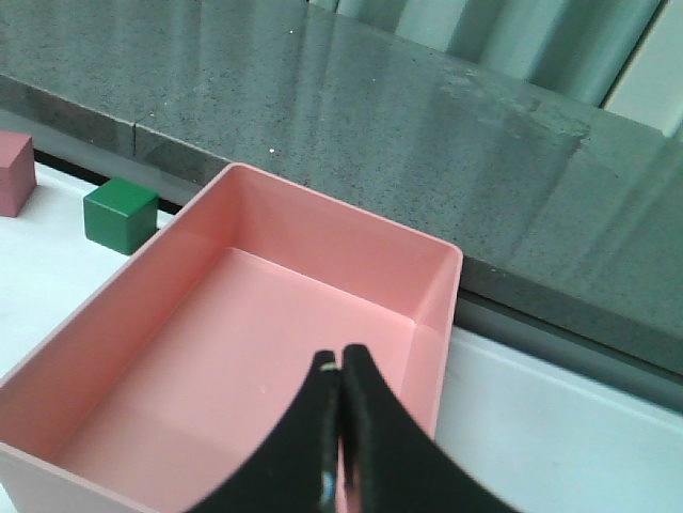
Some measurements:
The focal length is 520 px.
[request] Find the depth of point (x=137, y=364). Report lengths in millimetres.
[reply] 424 mm.
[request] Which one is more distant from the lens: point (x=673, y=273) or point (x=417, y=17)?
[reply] Point (x=417, y=17).
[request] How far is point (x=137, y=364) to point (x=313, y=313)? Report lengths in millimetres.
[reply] 168 mm.
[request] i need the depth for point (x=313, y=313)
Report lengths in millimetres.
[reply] 518 mm.
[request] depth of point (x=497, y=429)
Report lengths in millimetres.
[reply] 477 mm.
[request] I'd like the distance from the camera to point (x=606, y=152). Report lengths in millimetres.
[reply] 827 mm.
